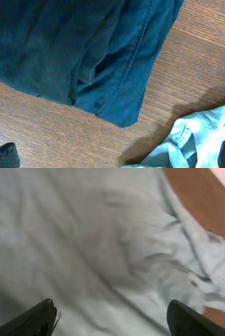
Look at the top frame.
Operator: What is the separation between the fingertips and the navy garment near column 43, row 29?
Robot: approx. 108 millimetres
